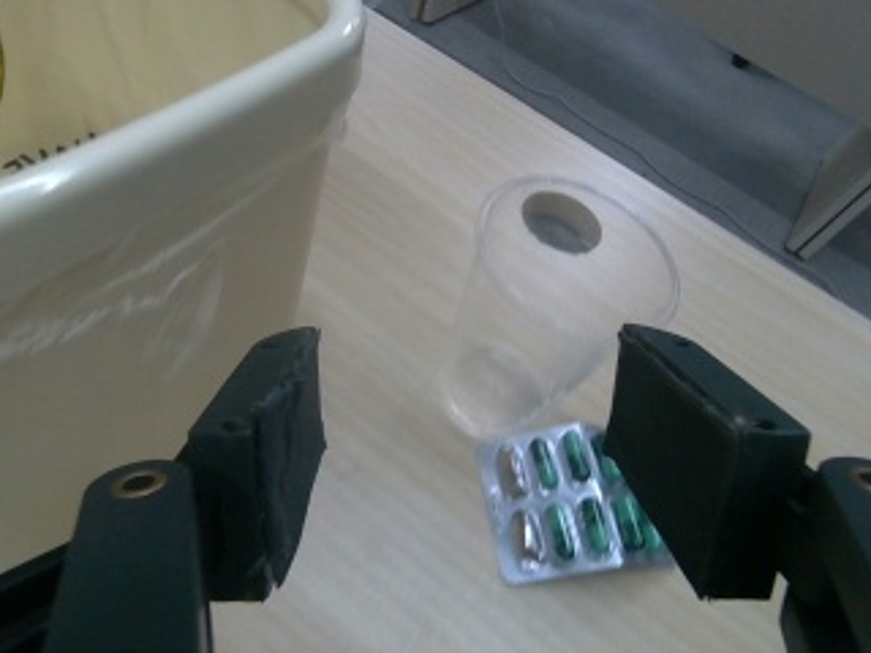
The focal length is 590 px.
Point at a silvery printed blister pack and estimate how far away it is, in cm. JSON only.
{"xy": [572, 526], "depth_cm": 22.2}
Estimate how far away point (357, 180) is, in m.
0.326
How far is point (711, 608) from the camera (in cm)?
23.2
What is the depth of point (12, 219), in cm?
9.0
